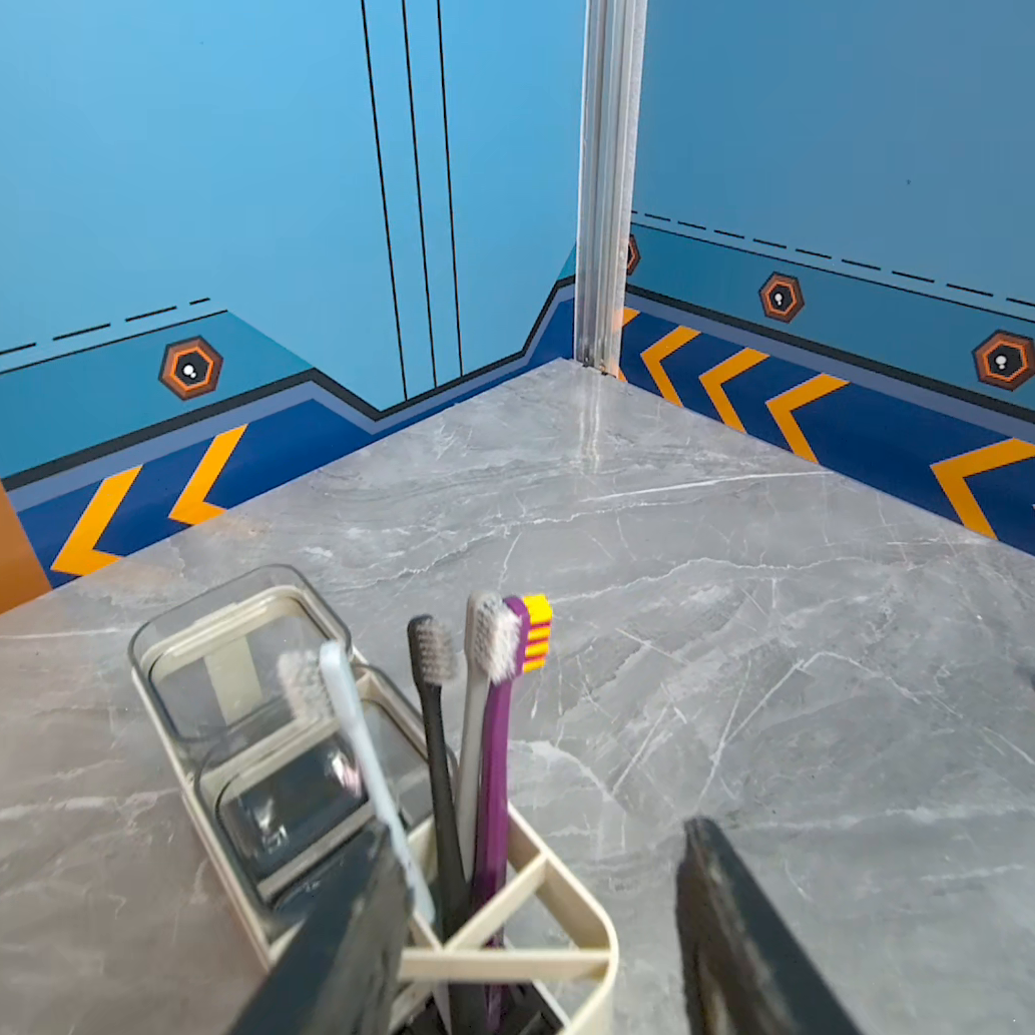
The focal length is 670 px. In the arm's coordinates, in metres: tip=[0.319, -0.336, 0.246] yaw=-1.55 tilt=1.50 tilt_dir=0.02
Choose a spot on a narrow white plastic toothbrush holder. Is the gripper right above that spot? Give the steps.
Narrow white plastic toothbrush holder: pixel (590, 937)
Going straight down, the gripper lands: below the picture
Gap right in the picture ≈ 0.018 m
Gap up in the picture ≈ 0.052 m
Picture right, in the arm's axes = (cos(yaw), sin(yaw)) = (cos(-1.55), sin(-1.55)) = (0.021, -1.000)
Picture up, in the arm's axes = (-sin(yaw), cos(yaw)) = (1.000, 0.021)
Move = gap right × picture right + gap up × picture up = 0.018 × (0.021, -1.000) + 0.052 × (1.000, 0.021) = (0.052, -0.017) m
New position = tip + move = (0.319, -0.336) + (0.052, -0.017) = (0.371, -0.353) m
Distance to move = √(0.052² + (-0.017)²) = 0.055 m
Lined up (within 0.02 m)? 0.055 ≥ 0.02, so no
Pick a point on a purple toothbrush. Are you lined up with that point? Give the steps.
Purple toothbrush: pixel (494, 780)
Going straight down, the gripper lands: below the picture
Gap right in the picture ≈ -0.013 m
Gap up in the picture ≈ 0.083 m
Picture right, in the arm's axes = (cos(yaw), sin(yaw)) = (cos(-1.55), sin(-1.55)) = (0.021, -1.000)
Picture up, in the arm's axes = (-sin(yaw), cos(yaw)) = (1.000, 0.021)
Move = gap right × picture right + gap up × picture up = -0.013 × (0.021, -1.000) + 0.083 × (1.000, 0.021) = (0.083, 0.015) m
New position = tip + move = (0.319, -0.336) + (0.083, 0.015) = (0.402, -0.321) m
Distance to move = √(0.083² + 0.015²) = 0.084 m
Lined up (within 0.02 m)? 0.084 ≥ 0.02, so no
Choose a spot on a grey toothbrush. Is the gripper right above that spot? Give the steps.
Grey toothbrush: pixel (471, 718)
Going straight down, the gripper lands: below the picture
Gap right in the picture ≈ -0.020 m
Gap up in the picture ≈ 0.088 m
Picture right, in the arm's axes = (cos(yaw), sin(yaw)) = (cos(-1.55), sin(-1.55)) = (0.021, -1.000)
Picture up, in the arm's axes = (-sin(yaw), cos(yaw)) = (1.000, 0.021)
Move = gap right × picture right + gap up × picture up = -0.020 × (0.021, -1.000) + 0.088 × (1.000, 0.021) = (0.088, 0.022) m
New position = tip + move = (0.319, -0.336) + (0.088, 0.022) = (0.407, -0.314) m
Distance to move = √(0.088² + 0.022²) = 0.091 m
Lined up (within 0.02 m)? 0.091 ≥ 0.02, so no
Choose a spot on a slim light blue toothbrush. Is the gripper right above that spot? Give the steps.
Slim light blue toothbrush: pixel (367, 758)
Going straight down, the gripper lands: below the picture
Gap right in the picture ≈ -0.048 m
Gap up in the picture ≈ 0.069 m
Picture right, in the arm's axes = (cos(yaw), sin(yaw)) = (cos(-1.55), sin(-1.55)) = (0.021, -1.000)
Picture up, in the arm's axes = (-sin(yaw), cos(yaw)) = (1.000, 0.021)
Move = gap right × picture right + gap up × picture up = -0.048 × (0.021, -1.000) + 0.069 × (1.000, 0.021) = (0.068, 0.049) m
New position = tip + move = (0.319, -0.336) + (0.068, 0.049) = (0.387, -0.287) m
Distance to move = √(0.068² + 0.049²) = 0.084 m
Lined up (within 0.02 m)? 0.084 ≥ 0.02, so no
